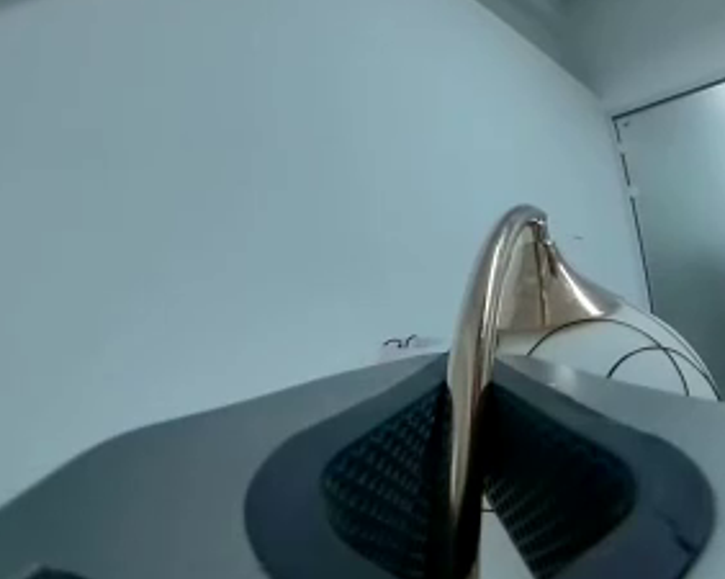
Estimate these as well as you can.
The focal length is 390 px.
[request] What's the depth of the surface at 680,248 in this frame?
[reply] The surface at 680,248 has a depth from the camera of 199.7 centimeters.
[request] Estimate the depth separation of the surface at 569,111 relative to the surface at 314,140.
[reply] The surface at 569,111 is farther from the camera than the surface at 314,140 by 88.4 centimeters.
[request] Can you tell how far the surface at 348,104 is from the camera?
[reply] The distance from the camera to the surface at 348,104 comes out to 96.0 centimeters.
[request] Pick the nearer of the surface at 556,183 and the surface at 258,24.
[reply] For the surface at 556,183 versus the surface at 258,24, closer to the camera is the surface at 258,24.
